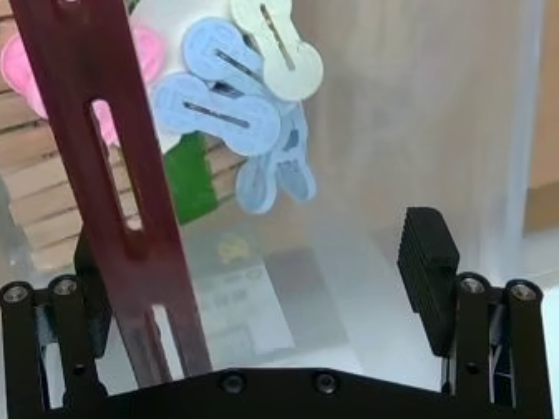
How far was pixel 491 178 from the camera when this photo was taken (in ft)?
1.192

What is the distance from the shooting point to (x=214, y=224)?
335mm

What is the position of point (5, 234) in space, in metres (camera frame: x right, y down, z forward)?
(-0.136, 0.013, 0.314)

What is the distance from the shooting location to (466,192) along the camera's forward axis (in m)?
0.366

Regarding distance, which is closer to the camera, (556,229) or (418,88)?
(418,88)

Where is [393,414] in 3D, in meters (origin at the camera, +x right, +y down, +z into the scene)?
(0.020, 0.036, 0.120)

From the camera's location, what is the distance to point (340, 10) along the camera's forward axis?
28.8cm

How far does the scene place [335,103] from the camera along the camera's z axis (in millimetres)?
316

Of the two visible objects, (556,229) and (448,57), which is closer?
(448,57)

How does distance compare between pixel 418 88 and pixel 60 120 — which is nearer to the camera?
pixel 60 120

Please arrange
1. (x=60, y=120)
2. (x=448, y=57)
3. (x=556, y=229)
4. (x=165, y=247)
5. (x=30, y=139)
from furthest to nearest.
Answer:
(x=556, y=229), (x=448, y=57), (x=30, y=139), (x=165, y=247), (x=60, y=120)

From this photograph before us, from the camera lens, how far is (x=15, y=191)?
26.3 centimetres

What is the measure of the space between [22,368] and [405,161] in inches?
9.75

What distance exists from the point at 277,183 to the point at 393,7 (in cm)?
9.6

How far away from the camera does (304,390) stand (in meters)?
0.124

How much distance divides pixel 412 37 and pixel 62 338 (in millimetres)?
224

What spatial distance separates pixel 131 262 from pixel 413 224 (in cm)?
7.4

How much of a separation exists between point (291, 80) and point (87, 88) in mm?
160

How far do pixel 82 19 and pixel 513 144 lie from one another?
293 mm

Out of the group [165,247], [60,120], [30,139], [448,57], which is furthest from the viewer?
[448,57]

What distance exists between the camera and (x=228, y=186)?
1.009 feet

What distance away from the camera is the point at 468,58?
0.318m

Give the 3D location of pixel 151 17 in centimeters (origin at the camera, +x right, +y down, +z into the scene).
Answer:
(-4.9, -7.5, 24.5)
